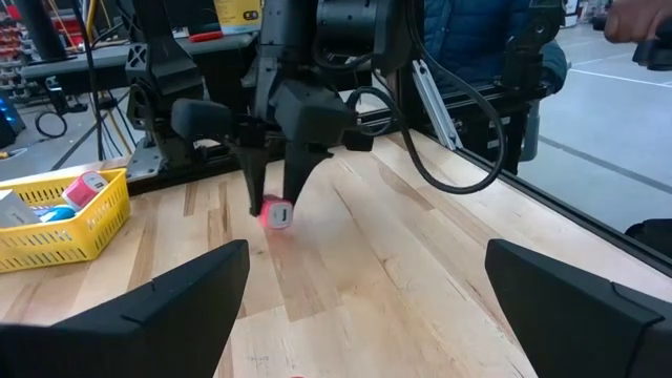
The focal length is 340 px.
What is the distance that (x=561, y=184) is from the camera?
179.6cm

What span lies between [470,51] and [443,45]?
9.5 cm

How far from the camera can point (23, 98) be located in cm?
427.7

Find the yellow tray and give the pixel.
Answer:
(63, 214)

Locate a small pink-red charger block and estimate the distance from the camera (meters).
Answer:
(275, 213), 0.335 meters

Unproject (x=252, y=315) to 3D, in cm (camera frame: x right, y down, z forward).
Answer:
(-6.8, 9.6, 26.4)

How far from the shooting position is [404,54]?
279 millimetres

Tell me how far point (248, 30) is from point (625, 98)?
321.0 cm

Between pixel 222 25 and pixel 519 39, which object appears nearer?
pixel 519 39

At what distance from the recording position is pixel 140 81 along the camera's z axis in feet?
1.33

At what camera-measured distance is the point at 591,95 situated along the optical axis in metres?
2.88

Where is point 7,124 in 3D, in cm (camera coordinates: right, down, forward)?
(-344.6, -70.4, 350.2)

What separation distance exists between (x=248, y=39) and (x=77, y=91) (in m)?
0.40

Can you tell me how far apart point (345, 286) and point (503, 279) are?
19.5 centimetres

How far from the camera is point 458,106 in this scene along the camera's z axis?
0.58 meters

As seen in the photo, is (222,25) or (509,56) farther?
(222,25)

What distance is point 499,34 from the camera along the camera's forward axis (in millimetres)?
1119

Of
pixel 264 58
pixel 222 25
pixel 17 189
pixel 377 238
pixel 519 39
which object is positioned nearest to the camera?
pixel 264 58

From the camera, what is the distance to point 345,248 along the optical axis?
321 millimetres
